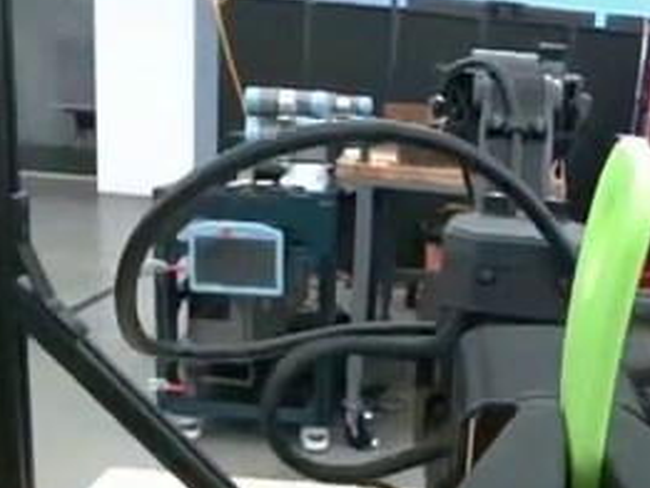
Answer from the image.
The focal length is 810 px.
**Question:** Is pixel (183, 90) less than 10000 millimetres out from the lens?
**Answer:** Yes

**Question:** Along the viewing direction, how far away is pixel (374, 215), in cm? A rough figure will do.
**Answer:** 282 centimetres

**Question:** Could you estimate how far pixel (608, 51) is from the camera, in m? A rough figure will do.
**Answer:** 4.07 metres

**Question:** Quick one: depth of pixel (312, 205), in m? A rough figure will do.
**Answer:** 2.65 metres

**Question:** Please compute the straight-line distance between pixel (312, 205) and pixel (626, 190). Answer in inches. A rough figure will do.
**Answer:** 101 inches

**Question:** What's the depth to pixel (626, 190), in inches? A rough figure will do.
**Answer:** 4 inches

